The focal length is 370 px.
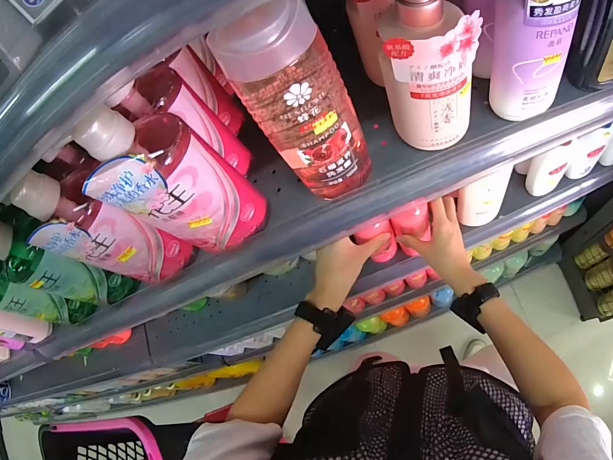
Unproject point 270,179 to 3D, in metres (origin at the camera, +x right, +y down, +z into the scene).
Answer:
(-0.041, -0.056, 0.409)

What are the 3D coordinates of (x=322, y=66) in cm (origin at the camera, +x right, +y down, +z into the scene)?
(0.8, -11.1, 23.3)

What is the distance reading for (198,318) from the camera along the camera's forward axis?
76.4 cm

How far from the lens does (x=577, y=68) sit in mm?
298

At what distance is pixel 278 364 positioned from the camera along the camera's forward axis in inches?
17.32

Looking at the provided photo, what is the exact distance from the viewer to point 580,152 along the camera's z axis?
1.606 feet

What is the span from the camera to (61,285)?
33.6 cm

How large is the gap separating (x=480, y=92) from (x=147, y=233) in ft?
1.199

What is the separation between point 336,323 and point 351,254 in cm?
9.8

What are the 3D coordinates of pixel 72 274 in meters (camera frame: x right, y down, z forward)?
(-0.255, 0.048, 0.335)

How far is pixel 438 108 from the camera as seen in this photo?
0.935 feet

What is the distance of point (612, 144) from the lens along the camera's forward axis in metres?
0.484

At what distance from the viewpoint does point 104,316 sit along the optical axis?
45.4 centimetres

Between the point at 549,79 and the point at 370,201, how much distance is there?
219 mm

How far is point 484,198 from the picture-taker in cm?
53.1

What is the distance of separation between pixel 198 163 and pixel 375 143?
19.0cm
